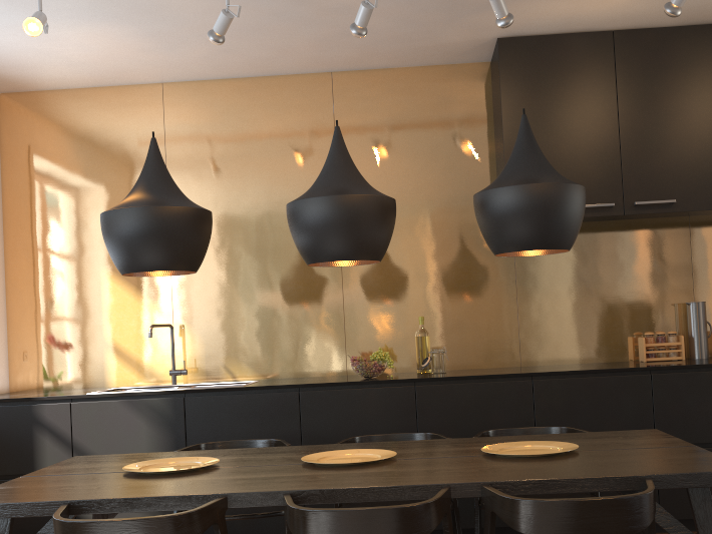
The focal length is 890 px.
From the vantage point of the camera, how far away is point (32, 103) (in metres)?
5.73

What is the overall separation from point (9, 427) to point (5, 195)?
5.23ft

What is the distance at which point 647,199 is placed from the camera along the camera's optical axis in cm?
495

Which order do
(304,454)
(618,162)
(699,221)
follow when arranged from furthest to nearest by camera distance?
(699,221), (618,162), (304,454)

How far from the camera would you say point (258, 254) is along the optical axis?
5564 millimetres

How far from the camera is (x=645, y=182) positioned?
4.96 m

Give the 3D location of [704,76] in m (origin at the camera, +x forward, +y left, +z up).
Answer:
(4.98, -1.96, 1.07)

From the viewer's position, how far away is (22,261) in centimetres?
566

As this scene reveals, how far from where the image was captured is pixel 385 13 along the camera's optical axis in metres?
4.63

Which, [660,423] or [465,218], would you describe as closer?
[660,423]

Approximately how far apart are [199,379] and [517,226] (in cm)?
299

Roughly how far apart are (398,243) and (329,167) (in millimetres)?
2263

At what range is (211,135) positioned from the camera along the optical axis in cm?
563

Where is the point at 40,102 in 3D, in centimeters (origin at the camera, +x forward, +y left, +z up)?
(572, 200, 104)

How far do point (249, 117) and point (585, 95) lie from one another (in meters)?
2.05

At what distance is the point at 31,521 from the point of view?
483 centimetres

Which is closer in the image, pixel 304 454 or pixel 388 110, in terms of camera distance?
pixel 304 454

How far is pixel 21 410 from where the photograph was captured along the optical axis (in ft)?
16.0

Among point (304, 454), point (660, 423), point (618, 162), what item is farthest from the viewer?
point (618, 162)

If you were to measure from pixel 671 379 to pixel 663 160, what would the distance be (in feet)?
4.05

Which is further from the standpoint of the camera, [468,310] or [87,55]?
[468,310]

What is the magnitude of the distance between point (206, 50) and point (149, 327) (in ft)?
5.34

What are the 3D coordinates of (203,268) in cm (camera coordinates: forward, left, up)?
(558, 96, -1)
